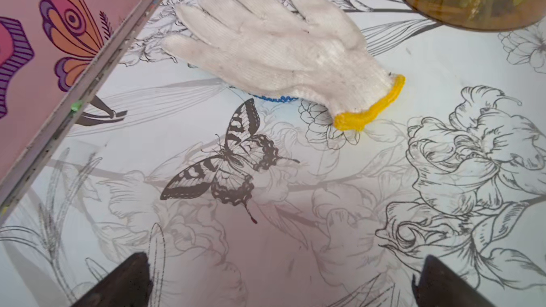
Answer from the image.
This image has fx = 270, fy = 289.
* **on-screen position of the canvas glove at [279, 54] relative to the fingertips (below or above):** above
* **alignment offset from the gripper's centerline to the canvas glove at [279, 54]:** left 5 millimetres, up 28 millimetres
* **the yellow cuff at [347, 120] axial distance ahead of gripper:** 87 millimetres
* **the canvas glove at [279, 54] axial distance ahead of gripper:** 162 millimetres
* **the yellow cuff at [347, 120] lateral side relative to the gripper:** right
